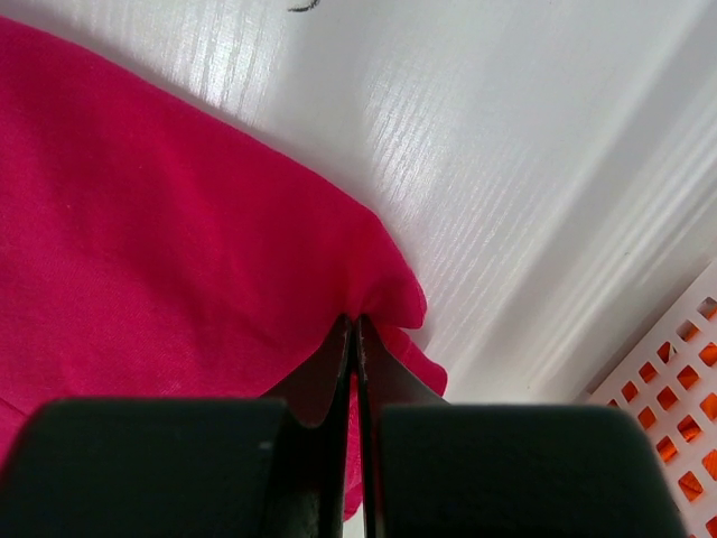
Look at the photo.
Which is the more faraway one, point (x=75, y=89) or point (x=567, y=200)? Point (x=567, y=200) is the more distant one.
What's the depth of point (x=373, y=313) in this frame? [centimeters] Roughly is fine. Point (x=373, y=313) sits about 15 cm away.
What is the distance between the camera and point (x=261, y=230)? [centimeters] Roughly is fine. Maybe 13 cm.
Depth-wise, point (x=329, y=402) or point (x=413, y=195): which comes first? point (x=329, y=402)
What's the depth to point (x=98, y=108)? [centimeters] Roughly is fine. Depth: 11 cm.
